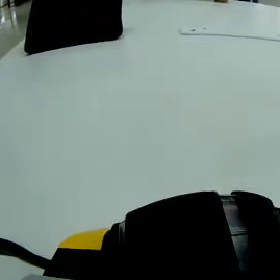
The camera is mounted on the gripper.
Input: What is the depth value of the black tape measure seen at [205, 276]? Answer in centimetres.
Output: 6.2 cm
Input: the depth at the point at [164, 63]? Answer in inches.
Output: 13.3 in
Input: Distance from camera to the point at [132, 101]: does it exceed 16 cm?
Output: yes
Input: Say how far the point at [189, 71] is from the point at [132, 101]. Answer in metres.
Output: 0.109 m
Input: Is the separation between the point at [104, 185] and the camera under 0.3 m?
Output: yes
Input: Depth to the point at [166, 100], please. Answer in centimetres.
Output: 26.6 cm
